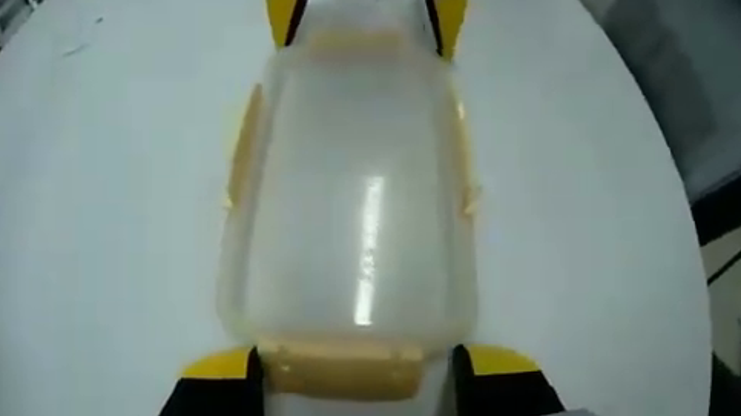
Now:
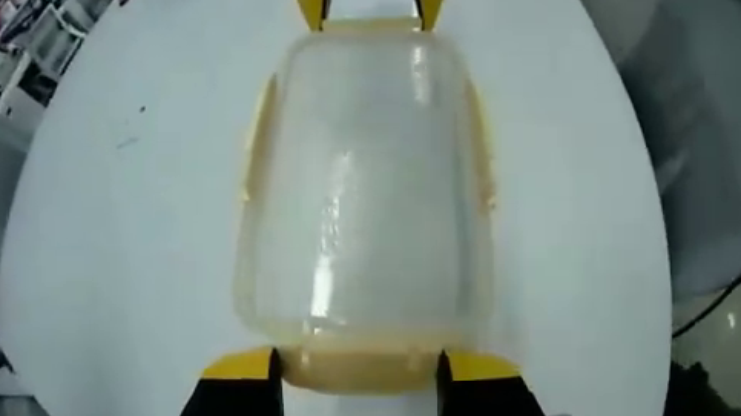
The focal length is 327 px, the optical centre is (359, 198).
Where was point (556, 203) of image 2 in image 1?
[553, 79]
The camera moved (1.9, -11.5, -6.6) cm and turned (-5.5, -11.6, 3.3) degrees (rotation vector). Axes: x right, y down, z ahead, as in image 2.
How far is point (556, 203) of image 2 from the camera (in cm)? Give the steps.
Match in image 1: (553, 79)
Lens distortion: too large to triangulate
Estimated depth: about 22.0 cm
